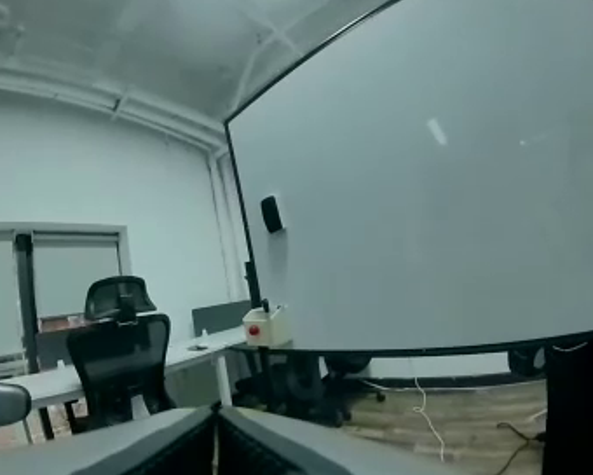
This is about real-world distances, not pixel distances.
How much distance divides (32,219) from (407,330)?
2.183 meters

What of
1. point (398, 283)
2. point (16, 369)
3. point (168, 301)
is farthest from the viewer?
point (168, 301)

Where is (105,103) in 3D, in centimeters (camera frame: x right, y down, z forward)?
(-148.0, -119.1, 172.7)

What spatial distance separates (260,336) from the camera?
73.3 cm

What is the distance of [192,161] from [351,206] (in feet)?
8.265

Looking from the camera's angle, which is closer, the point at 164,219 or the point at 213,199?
the point at 164,219

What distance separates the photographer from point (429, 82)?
60.8cm

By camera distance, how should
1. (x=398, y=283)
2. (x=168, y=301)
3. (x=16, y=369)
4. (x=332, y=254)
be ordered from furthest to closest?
(x=168, y=301)
(x=16, y=369)
(x=332, y=254)
(x=398, y=283)

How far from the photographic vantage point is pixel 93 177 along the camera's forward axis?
171.8 centimetres

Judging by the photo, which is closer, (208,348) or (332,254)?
(332,254)

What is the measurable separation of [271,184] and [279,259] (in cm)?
24.6

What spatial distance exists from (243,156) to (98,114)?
1.983m

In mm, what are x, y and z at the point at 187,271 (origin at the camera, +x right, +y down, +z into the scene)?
(-1013, 309, 2311)

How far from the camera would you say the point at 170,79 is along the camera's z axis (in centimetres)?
254.0

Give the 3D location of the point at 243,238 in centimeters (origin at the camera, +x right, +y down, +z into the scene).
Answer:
(-59.9, 0.3, 299.3)

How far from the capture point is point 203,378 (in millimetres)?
1988

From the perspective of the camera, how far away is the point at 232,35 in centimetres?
239.4

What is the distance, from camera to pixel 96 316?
84.3 cm

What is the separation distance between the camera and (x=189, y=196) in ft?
8.460

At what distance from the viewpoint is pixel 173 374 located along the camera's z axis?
1.713 meters

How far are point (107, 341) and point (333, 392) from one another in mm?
1930

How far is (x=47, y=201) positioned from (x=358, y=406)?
296.0cm

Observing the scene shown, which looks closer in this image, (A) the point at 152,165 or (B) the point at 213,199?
(A) the point at 152,165
